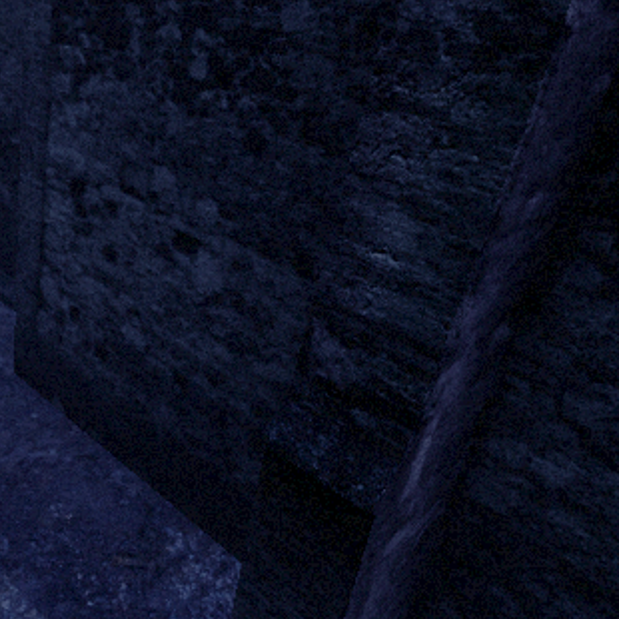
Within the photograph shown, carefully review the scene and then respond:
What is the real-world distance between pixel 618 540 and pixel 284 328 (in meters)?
2.15

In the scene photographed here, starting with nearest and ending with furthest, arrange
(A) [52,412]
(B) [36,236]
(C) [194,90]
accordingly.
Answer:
1. (C) [194,90]
2. (B) [36,236]
3. (A) [52,412]

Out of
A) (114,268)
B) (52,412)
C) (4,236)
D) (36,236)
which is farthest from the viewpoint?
(4,236)

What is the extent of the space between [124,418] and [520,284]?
384 cm

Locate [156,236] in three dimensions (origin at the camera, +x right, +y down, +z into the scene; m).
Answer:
(-1.23, -0.59, 4.96)

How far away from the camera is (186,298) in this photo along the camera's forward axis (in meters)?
4.93

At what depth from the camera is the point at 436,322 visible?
8.76ft

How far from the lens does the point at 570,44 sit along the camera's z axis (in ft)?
7.76

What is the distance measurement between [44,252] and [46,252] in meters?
0.03

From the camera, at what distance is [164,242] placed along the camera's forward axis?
4923 millimetres

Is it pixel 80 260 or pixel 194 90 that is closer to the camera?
pixel 194 90

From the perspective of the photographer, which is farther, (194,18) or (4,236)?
(4,236)

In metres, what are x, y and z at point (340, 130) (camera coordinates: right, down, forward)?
(0.16, -1.08, 3.85)

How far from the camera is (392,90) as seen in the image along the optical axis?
256cm

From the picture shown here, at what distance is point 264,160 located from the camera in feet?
13.8

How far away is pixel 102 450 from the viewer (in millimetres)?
6058

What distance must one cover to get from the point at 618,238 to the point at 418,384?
4.07 feet

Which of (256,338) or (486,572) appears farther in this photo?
(256,338)

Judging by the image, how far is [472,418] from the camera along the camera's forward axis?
12.1ft

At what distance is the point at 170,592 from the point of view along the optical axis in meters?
4.87

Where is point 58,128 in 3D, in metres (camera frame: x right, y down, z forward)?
(-2.24, -1.63, 5.34)

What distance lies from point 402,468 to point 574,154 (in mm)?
1598

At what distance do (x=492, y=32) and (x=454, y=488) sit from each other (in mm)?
2645
